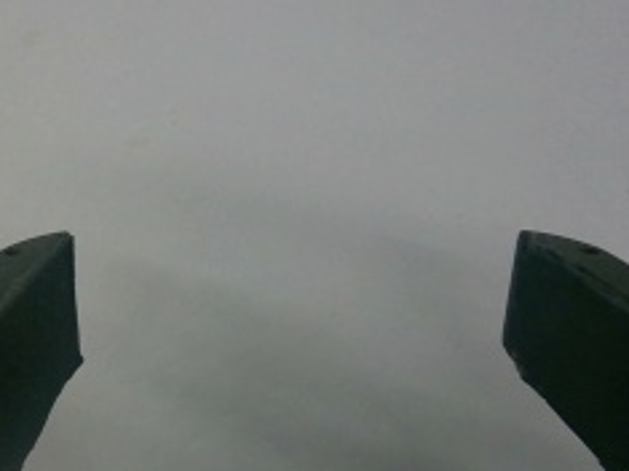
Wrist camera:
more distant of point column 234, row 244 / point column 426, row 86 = point column 426, row 86
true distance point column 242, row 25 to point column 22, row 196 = 9.2 centimeters
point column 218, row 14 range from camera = 19.2 centimeters
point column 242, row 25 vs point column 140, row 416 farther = point column 242, row 25
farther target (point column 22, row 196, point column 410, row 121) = point column 410, row 121
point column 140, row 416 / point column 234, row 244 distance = 5.0 centimeters
